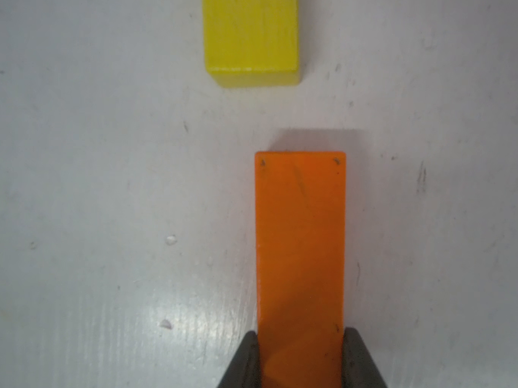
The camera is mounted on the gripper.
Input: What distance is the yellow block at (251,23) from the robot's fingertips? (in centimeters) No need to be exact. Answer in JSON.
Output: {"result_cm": 10}
